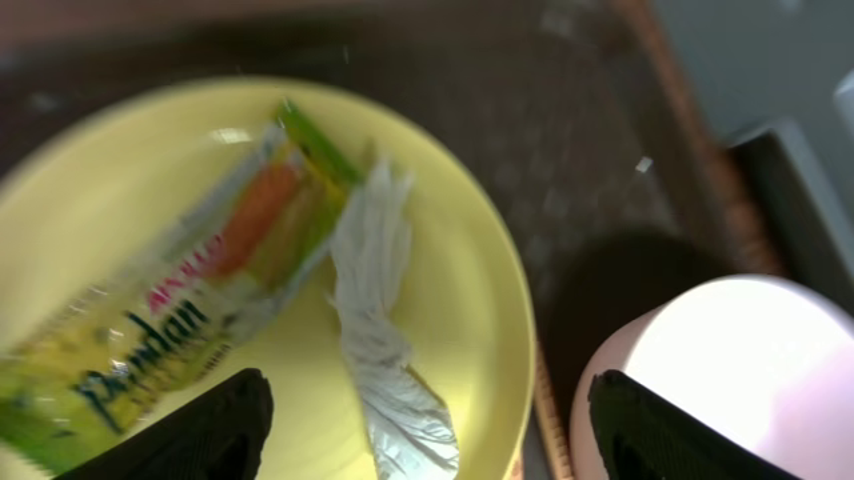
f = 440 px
### If the gripper swept sideways toward the yellow-green snack wrapper, which of its sides, left or right, would the gripper reach first, as seen from the camera?
right

### To nudge the yellow-green snack wrapper with the gripper, which way should the gripper head, right or left, from the camera's view?
left

